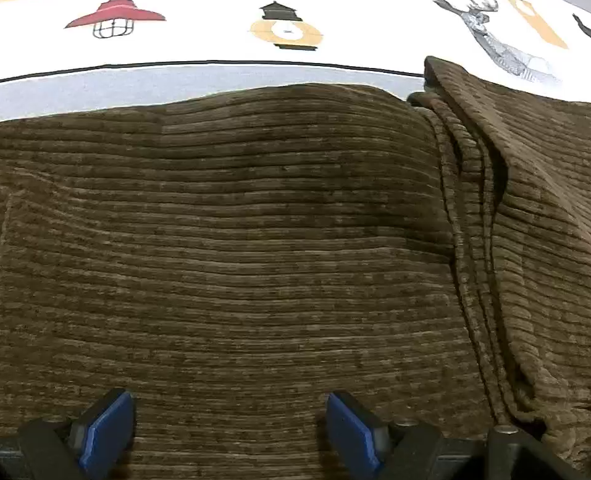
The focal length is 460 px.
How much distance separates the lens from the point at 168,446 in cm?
15.4

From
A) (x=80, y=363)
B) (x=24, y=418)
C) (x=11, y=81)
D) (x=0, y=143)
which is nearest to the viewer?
(x=24, y=418)

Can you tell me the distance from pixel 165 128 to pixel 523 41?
0.455 metres

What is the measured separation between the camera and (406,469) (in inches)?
3.21

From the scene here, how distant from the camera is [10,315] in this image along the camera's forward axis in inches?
5.99

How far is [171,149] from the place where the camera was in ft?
0.717

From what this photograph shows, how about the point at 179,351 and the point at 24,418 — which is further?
the point at 179,351

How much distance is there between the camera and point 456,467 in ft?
0.299

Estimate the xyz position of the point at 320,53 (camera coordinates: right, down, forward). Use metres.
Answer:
(0.022, -0.144, 0.338)

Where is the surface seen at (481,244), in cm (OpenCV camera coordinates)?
(9.9, 0.0, 23.1)

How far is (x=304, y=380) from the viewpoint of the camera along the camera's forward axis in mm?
184

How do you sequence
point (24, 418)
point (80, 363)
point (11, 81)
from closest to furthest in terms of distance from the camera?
1. point (24, 418)
2. point (80, 363)
3. point (11, 81)

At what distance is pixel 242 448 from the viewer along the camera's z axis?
0.162 metres

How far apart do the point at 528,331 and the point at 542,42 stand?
44.5 cm

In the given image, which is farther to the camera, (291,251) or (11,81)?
(11,81)

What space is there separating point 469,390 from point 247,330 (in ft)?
0.362

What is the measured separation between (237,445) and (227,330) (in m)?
0.048

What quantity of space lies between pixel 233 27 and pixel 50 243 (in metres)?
0.240

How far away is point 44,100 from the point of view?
257 mm

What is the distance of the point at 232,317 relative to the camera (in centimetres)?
19.0

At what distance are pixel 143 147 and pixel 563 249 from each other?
0.230m

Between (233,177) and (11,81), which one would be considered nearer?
(233,177)

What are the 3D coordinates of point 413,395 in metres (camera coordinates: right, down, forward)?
(0.054, 0.067, 0.193)
